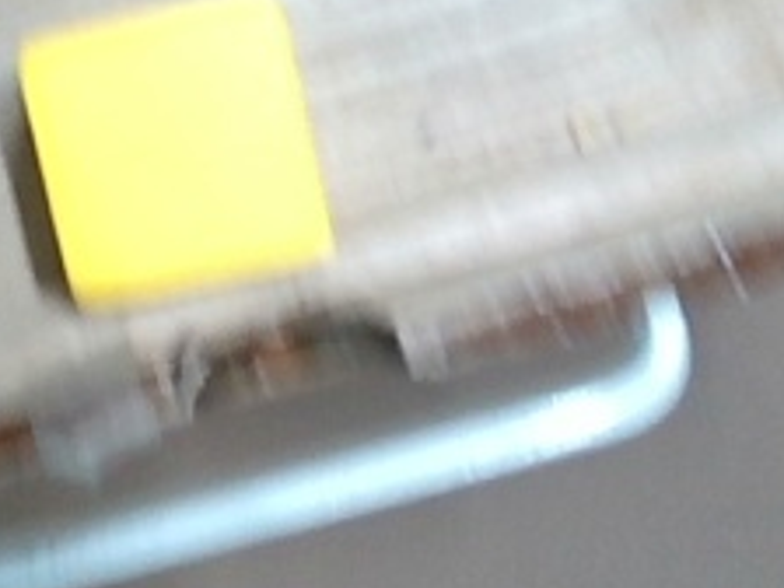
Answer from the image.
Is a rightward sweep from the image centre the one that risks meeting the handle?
no
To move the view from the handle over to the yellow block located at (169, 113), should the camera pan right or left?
right
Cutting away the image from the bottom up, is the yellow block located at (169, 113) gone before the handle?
no
